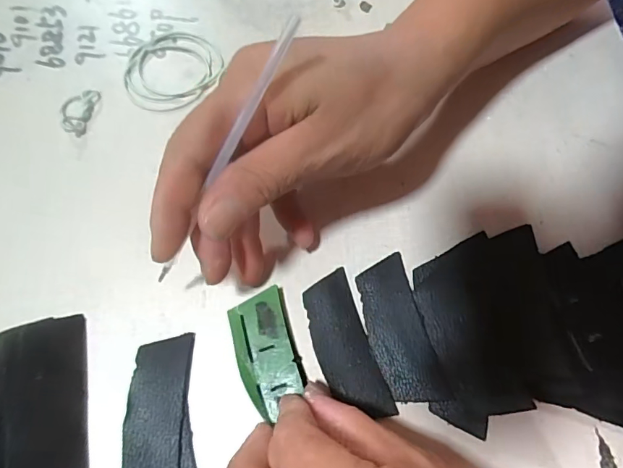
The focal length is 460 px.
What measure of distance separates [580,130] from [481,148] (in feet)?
0.193

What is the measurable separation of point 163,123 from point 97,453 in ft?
0.575

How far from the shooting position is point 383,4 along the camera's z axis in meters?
0.295

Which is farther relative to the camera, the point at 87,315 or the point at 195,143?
the point at 87,315

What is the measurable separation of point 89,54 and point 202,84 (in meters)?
0.078

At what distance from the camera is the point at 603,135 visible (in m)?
0.257

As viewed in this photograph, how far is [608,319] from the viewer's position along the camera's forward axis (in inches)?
8.42

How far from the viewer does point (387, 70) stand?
0.585 feet

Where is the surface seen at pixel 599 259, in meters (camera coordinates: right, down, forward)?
(0.144, 0.013, 0.228)

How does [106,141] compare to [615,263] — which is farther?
[106,141]

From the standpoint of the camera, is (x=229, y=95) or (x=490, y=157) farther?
(x=490, y=157)

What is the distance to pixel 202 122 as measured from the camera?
0.168 meters

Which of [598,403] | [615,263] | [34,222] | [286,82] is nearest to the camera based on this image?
[286,82]

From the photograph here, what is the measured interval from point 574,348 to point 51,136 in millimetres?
296

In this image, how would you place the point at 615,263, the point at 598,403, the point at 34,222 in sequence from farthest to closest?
the point at 34,222, the point at 615,263, the point at 598,403

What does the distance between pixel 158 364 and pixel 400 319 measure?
0.117 meters

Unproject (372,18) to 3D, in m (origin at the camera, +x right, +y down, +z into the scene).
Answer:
(0.039, -0.138, 0.293)

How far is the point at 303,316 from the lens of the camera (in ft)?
0.736

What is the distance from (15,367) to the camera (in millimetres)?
196

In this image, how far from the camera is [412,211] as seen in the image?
0.244m

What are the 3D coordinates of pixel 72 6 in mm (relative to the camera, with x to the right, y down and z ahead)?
(-156, -148, 298)

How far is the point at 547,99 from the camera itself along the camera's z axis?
267mm

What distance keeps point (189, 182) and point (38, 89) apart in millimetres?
167
